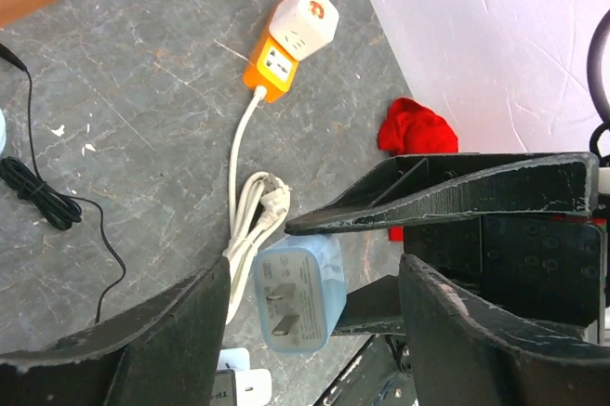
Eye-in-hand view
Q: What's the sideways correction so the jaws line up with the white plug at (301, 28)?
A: left 0.5 in
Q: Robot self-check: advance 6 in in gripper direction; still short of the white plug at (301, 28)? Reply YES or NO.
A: YES
